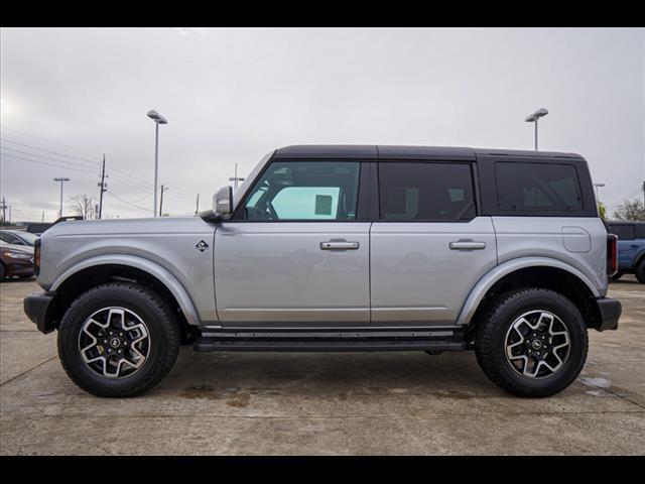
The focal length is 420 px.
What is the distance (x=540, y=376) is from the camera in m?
3.32

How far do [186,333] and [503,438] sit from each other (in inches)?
102

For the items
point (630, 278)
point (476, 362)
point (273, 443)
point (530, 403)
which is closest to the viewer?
point (273, 443)

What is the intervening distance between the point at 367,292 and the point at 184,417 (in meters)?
1.60

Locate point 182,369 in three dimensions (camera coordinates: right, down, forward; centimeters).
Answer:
(-133, 122, 399)

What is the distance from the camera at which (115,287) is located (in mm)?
3312

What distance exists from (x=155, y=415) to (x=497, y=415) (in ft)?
7.85

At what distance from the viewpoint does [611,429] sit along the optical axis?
9.00 feet

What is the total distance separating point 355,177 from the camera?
3.54m

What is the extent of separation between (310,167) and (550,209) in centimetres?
208

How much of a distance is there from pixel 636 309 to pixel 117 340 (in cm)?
872

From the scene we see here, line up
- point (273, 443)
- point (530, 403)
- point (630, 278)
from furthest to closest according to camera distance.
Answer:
point (630, 278) > point (530, 403) > point (273, 443)

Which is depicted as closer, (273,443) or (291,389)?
(273,443)

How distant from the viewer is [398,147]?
3650mm

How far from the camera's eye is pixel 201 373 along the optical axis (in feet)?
12.7

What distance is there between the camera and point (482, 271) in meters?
3.39

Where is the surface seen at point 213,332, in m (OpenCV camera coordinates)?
(-0.90, 0.74, 3.43)

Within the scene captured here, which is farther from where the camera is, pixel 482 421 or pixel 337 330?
pixel 337 330

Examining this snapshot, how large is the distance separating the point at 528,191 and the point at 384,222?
1.31 meters

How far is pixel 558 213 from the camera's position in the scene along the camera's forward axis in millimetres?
3557

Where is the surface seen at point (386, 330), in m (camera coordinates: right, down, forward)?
(0.53, 0.73, 3.44)

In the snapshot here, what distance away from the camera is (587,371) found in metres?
4.07

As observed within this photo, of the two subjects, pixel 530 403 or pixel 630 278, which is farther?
pixel 630 278
